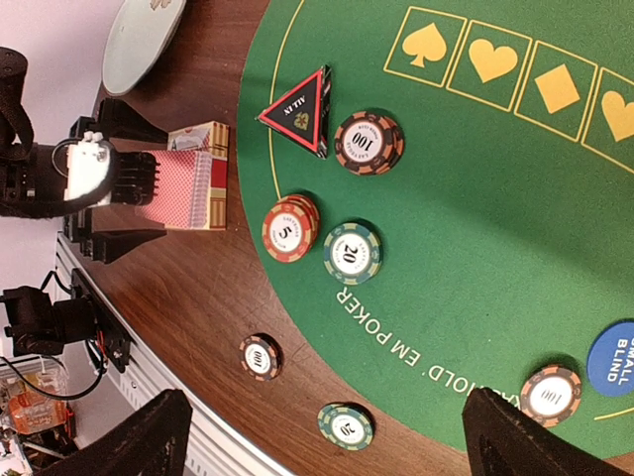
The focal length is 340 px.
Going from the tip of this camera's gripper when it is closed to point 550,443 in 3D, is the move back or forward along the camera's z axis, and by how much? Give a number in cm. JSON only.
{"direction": "back", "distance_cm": 3.7}

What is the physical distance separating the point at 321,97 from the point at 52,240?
594 millimetres

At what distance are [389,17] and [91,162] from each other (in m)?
0.226

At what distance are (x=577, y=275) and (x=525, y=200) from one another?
54 mm

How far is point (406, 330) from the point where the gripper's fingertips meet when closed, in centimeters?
12.5

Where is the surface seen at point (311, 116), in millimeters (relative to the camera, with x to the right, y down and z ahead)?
(-7, -82, 222)

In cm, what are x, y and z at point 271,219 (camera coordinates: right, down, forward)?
(-3.5, -1.1, 23.2)

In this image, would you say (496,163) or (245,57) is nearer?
(496,163)

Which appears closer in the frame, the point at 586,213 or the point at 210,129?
the point at 586,213

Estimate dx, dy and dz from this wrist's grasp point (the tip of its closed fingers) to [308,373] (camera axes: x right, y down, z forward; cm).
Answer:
(-1.2, 5.1, 15.3)

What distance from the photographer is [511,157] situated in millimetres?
171

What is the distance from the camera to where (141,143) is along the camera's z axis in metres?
0.349

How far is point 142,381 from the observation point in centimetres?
36.4

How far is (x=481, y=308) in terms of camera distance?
0.183 m

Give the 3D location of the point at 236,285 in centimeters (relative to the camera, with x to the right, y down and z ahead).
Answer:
(-7.2, 4.2, 27.6)

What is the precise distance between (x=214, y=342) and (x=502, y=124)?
0.958 ft

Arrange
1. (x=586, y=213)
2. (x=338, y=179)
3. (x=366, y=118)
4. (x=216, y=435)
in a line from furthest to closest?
(x=216, y=435) > (x=338, y=179) > (x=366, y=118) > (x=586, y=213)

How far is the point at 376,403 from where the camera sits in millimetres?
216

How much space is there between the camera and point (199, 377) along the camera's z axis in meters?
0.309

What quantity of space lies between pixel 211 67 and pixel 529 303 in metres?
0.328

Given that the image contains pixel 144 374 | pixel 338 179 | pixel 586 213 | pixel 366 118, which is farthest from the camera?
pixel 144 374

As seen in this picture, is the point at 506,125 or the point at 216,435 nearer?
the point at 506,125

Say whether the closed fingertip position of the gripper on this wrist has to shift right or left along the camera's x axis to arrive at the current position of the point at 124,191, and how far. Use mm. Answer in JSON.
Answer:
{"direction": "left", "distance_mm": 125}

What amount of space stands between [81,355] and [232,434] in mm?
393

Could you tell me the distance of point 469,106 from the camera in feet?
0.594

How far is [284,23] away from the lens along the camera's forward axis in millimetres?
243

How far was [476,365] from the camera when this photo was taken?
0.602 feet
